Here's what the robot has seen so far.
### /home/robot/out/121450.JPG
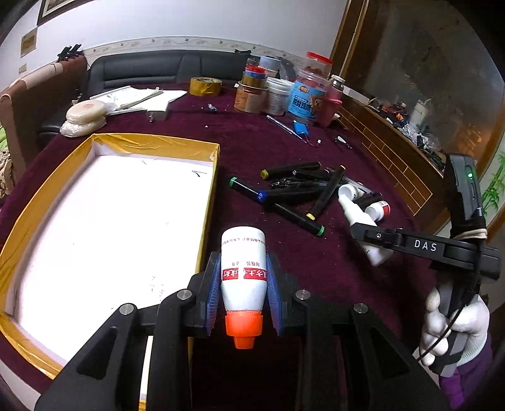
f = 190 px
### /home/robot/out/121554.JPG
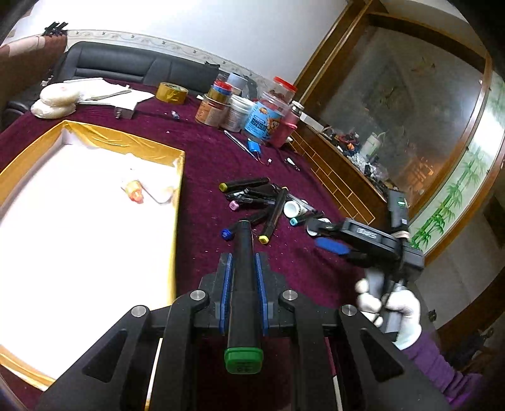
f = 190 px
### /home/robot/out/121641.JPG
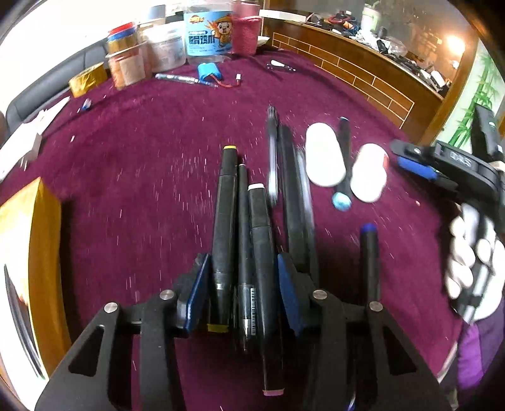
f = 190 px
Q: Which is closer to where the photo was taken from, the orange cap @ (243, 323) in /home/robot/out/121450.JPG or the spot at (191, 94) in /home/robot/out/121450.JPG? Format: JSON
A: {"answer": "orange cap @ (243, 323) in /home/robot/out/121450.JPG"}
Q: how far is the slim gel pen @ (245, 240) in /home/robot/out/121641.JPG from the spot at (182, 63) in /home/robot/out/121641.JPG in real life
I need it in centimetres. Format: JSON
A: {"answer_cm": 39.8}
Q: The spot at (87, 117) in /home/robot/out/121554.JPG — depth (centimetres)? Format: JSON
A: {"answer_cm": 28.4}
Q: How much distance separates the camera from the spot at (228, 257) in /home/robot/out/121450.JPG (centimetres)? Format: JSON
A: {"answer_cm": 10.1}
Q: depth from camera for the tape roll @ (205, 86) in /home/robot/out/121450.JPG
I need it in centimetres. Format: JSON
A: {"answer_cm": 51.9}
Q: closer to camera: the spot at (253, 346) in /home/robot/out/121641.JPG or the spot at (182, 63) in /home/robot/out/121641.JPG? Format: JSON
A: {"answer": "spot at (253, 346) in /home/robot/out/121641.JPG"}
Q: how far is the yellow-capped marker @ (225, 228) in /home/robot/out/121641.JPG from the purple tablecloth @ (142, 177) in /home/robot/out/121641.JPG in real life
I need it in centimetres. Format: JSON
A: {"answer_cm": 10.0}
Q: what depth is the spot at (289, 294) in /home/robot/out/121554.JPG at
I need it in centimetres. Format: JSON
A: {"answer_cm": 7.8}
